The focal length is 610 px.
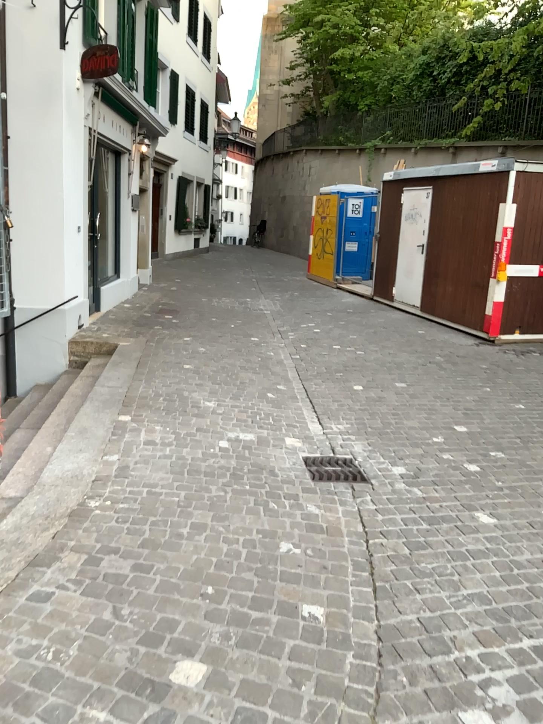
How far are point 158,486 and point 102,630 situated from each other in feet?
4.02

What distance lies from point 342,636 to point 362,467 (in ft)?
5.92

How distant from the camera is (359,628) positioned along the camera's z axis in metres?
2.41

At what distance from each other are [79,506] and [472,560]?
199 cm

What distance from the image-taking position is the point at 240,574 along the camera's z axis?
2.67 m

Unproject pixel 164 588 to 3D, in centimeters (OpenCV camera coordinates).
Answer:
(-45, 95, 252)

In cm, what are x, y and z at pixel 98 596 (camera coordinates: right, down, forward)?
(-69, 95, 242)

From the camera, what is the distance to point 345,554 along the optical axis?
295cm

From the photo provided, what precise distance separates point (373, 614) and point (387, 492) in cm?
125

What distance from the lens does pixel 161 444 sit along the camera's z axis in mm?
4070

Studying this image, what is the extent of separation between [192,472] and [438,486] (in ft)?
5.05

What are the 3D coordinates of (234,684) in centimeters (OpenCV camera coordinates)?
(-13, 110, 205)

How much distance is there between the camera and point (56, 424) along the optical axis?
4422mm

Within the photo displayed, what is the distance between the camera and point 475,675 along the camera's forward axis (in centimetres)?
218

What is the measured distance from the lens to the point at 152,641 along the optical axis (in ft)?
7.25

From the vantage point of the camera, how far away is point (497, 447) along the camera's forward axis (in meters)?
4.53

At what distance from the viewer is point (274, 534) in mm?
3059
